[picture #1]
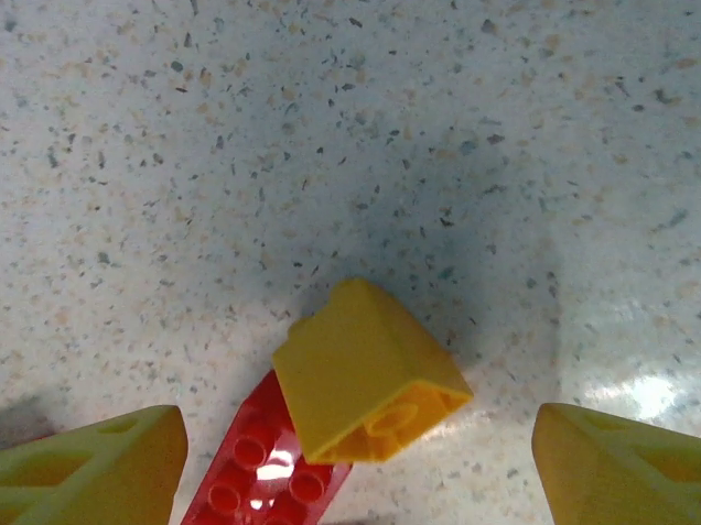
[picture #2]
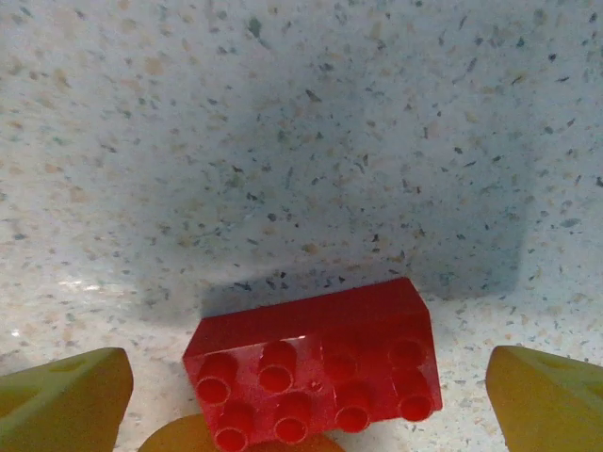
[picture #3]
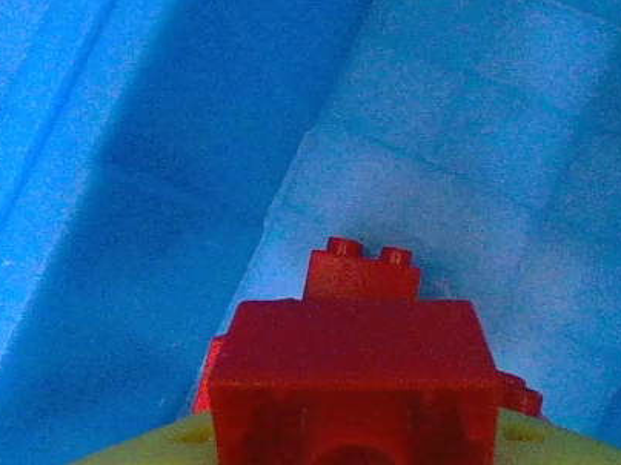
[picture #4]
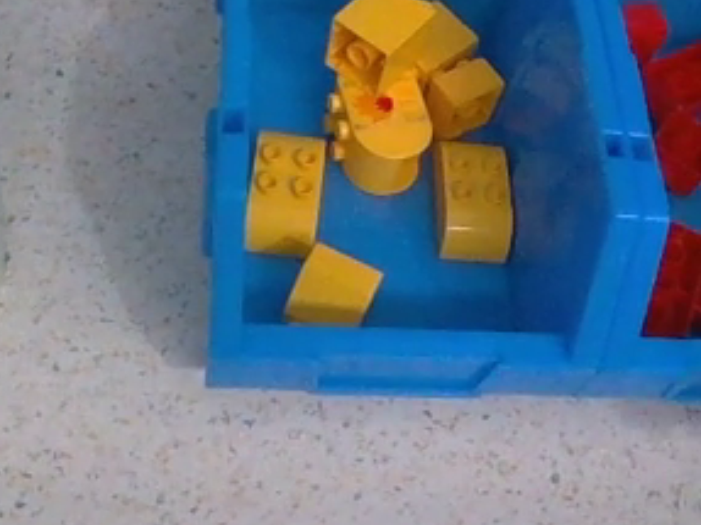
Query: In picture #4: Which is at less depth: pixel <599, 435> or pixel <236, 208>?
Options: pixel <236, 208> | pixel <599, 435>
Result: pixel <236, 208>
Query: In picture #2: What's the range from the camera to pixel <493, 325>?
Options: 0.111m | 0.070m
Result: 0.111m
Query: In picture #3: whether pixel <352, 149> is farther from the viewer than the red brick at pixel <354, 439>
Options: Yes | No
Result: Yes
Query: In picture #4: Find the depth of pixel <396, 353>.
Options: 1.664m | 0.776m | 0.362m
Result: 0.362m
